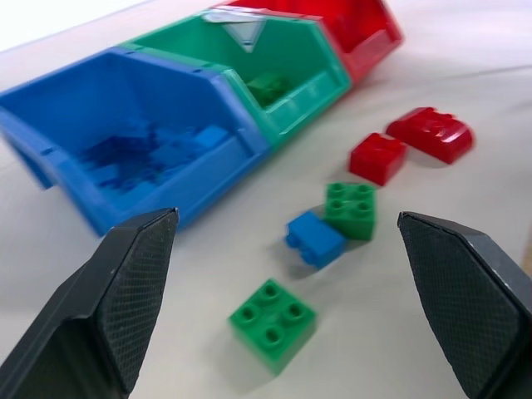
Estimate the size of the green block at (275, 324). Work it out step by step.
Actual span ≈ 3.4 cm
Edges: (249, 298), (299, 347)
Span in pixels = √((299 - 249)² + (347 - 298)²) = 70 px
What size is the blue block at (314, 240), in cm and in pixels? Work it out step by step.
Actual span ≈ 3.3 cm
Edges: (294, 220), (333, 259)
Span in pixels = √((333 - 294)² + (259 - 220)²) = 55 px
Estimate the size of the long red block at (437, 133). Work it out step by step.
Actual span ≈ 5.7 cm
Edges: (402, 116), (470, 149)
Span in pixels = √((470 - 402)² + (149 - 116)²) = 76 px
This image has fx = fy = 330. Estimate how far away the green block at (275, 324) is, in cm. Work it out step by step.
Distance = focal length × actual span / span in pixels = 330 × 3.4 / 70 = 16.0 cm
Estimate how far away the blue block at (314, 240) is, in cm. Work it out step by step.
Distance = focal length × actual span / span in pixels = 330 × 3.3 / 55 = 19.8 cm
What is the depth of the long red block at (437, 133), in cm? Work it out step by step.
Distance = focal length × actual span / span in pixels = 330 × 5.7 / 76 = 24.8 cm
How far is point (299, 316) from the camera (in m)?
0.15
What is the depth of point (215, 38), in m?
0.35
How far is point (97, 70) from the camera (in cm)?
27.1
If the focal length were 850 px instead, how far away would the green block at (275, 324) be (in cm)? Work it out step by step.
Distance = focal length × actual span / span in pixels = 850 × 3.4 / 70 = 41.3 cm
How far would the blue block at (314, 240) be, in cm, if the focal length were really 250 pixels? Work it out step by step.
Distance = focal length × actual span / span in pixels = 250 × 3.3 / 55 = 15.0 cm
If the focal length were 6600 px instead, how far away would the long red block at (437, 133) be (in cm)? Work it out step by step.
Distance = focal length × actual span / span in pixels = 6600 × 5.7 / 76 = 495.0 cm
